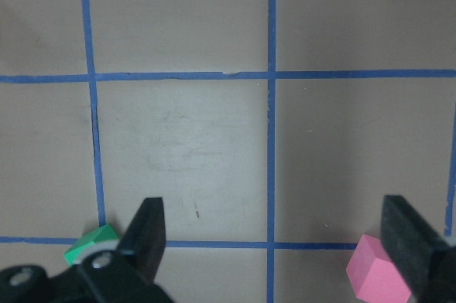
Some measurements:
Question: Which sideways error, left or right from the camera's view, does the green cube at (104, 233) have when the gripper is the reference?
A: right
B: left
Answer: B

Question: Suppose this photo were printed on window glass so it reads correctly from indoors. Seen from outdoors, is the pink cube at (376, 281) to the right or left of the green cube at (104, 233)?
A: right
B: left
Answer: B

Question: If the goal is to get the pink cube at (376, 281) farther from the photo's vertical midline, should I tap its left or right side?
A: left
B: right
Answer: A

